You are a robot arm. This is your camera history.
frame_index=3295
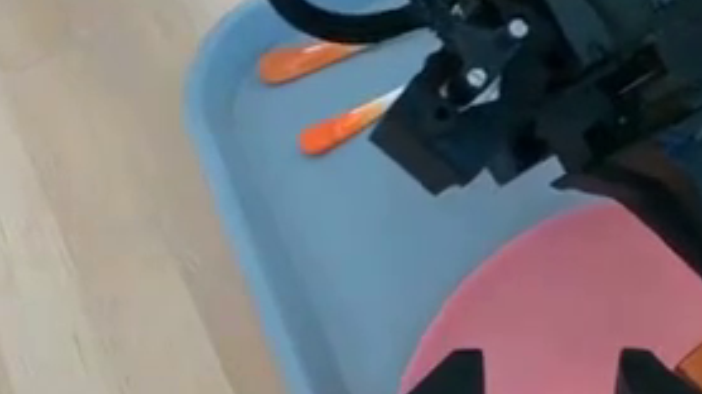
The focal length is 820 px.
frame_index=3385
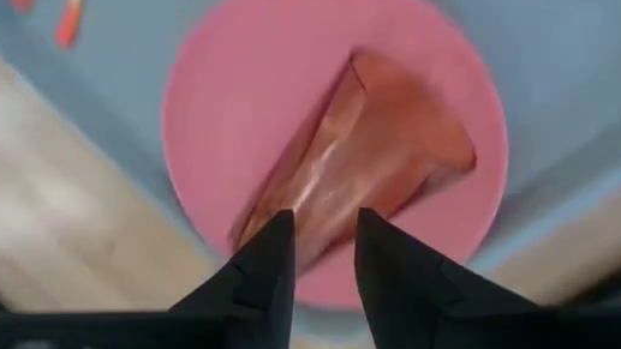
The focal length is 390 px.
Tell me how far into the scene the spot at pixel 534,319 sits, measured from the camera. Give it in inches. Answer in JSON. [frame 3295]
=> {"answer_in": 14.2}
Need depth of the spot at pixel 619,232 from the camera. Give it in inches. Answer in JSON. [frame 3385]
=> {"answer_in": 9.7}
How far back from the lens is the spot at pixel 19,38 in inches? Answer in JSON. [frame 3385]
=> {"answer_in": 12.9}
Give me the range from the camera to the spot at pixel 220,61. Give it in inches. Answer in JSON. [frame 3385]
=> {"answer_in": 11.0}
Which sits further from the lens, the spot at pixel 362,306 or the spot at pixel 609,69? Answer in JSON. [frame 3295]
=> {"answer": "spot at pixel 362,306"}
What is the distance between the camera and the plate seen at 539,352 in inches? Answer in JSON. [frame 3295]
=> {"answer_in": 14.0}
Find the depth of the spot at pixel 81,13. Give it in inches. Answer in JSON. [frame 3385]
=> {"answer_in": 12.4}
